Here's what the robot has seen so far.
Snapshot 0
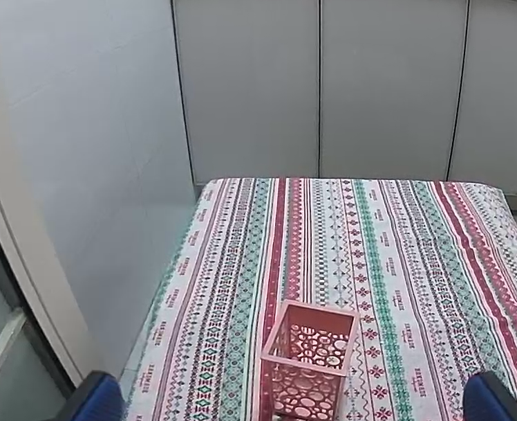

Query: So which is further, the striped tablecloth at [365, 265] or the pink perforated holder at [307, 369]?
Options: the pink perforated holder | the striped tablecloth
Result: the striped tablecloth
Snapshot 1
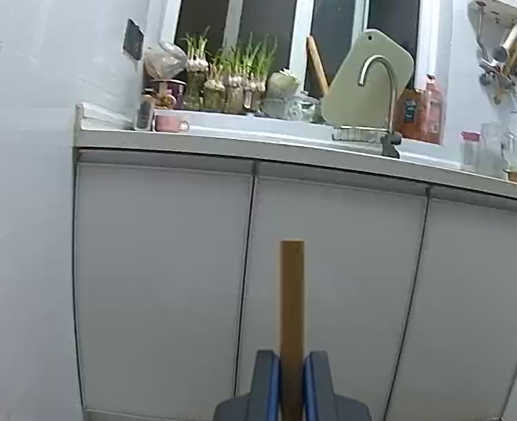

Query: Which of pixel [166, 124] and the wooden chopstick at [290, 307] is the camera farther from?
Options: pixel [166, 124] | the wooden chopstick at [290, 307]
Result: pixel [166, 124]
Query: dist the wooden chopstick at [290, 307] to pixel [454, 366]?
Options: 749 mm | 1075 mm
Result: 1075 mm
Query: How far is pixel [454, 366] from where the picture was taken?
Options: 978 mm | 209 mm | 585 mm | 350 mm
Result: 978 mm
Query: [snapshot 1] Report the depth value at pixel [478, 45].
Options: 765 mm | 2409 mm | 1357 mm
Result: 1357 mm
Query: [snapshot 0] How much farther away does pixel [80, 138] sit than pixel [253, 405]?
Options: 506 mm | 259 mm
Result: 259 mm
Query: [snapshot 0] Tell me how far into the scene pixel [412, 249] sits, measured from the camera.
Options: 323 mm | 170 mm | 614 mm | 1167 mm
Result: 614 mm
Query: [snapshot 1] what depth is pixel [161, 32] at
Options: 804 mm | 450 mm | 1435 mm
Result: 1435 mm
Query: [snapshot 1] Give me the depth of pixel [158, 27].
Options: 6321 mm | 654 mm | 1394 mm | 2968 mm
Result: 1394 mm
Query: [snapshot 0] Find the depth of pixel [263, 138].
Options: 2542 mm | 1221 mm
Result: 1221 mm
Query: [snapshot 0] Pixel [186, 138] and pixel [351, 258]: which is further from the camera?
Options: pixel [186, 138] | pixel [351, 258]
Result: pixel [186, 138]
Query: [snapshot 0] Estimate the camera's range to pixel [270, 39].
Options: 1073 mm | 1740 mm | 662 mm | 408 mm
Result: 1073 mm
